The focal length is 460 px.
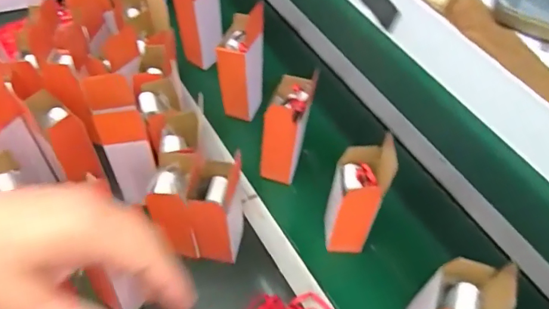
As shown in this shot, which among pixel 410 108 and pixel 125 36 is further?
pixel 410 108

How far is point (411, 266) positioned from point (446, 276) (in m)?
0.167

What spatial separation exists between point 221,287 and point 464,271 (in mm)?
373

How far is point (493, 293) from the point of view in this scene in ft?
1.685

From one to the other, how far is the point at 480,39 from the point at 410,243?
52.6cm

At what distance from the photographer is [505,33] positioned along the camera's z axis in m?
0.244

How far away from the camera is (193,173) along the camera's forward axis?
61.6 centimetres

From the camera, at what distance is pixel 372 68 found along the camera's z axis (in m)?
1.165

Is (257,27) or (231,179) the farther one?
(257,27)

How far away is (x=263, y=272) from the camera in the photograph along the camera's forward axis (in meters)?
0.743

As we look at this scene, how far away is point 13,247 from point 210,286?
52.6 centimetres

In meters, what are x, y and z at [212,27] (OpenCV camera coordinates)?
(-0.125, -0.258, 0.926)

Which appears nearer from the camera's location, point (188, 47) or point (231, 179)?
point (231, 179)

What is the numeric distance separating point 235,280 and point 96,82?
370mm

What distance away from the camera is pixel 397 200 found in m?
0.743

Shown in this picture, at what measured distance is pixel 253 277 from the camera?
2.432ft

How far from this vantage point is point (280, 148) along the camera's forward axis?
0.738m

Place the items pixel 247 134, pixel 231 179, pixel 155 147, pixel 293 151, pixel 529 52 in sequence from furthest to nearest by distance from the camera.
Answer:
1. pixel 247 134
2. pixel 293 151
3. pixel 155 147
4. pixel 231 179
5. pixel 529 52

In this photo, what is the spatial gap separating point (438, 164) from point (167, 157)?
19.46 inches

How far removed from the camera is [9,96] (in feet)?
2.072

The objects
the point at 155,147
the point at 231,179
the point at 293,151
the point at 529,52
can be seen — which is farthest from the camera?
the point at 293,151

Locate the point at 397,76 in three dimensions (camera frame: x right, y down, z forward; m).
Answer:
(0.306, -0.194, 1.139)

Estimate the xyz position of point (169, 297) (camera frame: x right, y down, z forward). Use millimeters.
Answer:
(-64, 88, 281)
